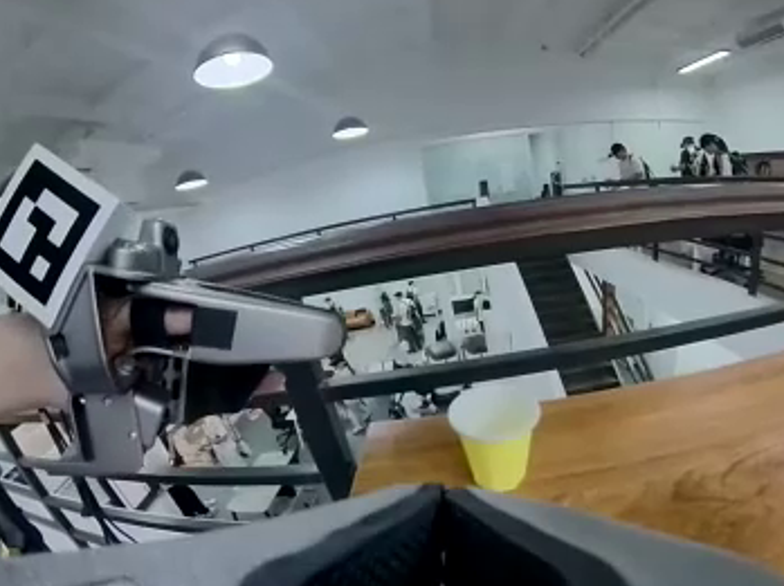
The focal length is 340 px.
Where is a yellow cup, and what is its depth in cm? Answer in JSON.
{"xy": [495, 436], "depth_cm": 25.5}
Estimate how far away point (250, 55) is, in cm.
163.3
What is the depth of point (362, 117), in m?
4.738
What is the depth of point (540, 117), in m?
4.913
